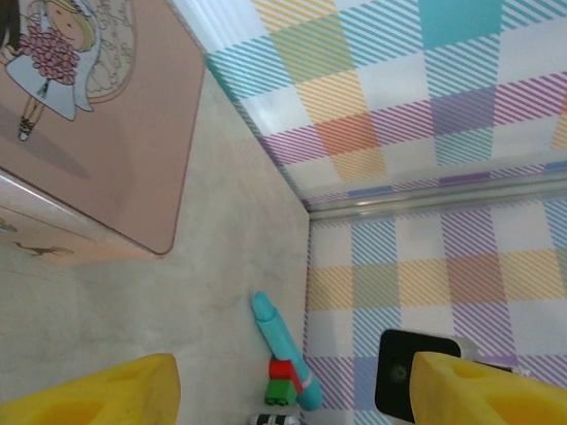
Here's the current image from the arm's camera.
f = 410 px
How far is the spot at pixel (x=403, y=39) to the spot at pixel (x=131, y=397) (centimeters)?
52.2 cm
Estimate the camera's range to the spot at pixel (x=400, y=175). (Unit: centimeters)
75.4 cm
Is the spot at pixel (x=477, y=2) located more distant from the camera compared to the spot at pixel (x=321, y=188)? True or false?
False
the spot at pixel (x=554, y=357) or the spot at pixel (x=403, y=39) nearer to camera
The spot at pixel (x=403, y=39)
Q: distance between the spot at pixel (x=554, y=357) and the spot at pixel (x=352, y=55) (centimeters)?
54.5 cm
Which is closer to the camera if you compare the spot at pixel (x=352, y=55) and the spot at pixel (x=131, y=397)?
The spot at pixel (x=131, y=397)
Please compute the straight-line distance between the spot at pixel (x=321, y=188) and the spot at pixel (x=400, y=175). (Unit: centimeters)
15.2 cm
